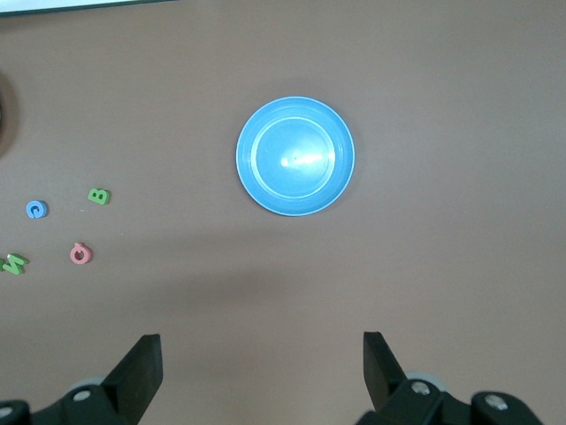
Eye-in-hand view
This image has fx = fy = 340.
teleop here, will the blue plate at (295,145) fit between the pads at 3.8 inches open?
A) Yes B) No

B)

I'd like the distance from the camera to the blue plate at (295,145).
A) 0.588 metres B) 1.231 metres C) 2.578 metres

A)

